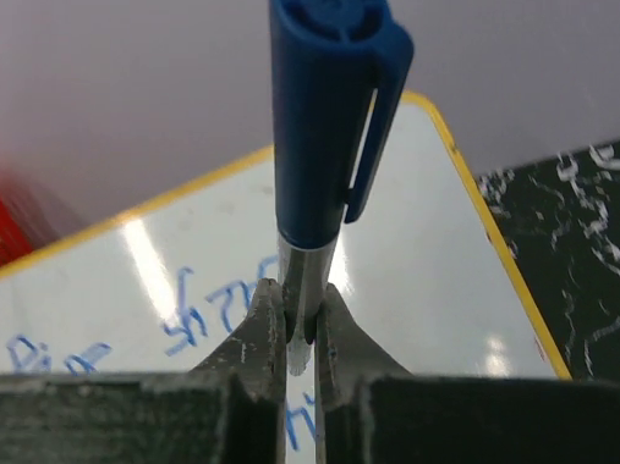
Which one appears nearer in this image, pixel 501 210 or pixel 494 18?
pixel 494 18

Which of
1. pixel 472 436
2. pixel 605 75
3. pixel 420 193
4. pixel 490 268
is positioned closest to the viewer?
pixel 472 436

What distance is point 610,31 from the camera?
18.20 inches

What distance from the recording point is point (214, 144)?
0.596 m

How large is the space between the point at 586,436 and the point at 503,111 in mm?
552

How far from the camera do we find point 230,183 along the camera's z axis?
1.020 ft

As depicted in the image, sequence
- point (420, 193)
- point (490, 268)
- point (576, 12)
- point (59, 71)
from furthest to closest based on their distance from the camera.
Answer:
point (59, 71) > point (576, 12) > point (420, 193) > point (490, 268)

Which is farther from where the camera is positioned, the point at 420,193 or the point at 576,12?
the point at 576,12

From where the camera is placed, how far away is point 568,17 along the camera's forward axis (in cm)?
46.0

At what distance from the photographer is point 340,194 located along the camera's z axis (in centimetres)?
6.7

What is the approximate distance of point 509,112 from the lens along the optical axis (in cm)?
52.7

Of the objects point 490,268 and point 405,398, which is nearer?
point 405,398

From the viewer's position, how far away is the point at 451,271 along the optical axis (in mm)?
264

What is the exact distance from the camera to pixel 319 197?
0.066 m

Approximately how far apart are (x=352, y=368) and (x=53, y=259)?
305mm

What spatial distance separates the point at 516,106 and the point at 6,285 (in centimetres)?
50.7

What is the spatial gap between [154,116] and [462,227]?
439 millimetres

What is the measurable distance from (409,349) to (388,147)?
122mm

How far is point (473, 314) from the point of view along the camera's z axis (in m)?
0.254

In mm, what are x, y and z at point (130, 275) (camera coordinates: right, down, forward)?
(-117, 28, 310)

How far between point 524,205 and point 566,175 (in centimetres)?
6.2

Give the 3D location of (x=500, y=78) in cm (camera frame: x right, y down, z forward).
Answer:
(20.2, -16.3, 50.6)

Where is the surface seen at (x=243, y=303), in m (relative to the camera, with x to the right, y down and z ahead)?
(-0.039, 0.043, 0.286)
